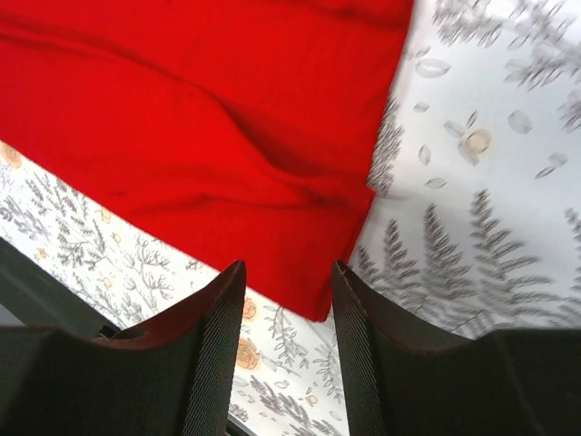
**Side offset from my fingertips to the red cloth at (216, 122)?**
0.036 m to the left

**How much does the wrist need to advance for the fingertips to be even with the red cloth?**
roughly 0.073 m

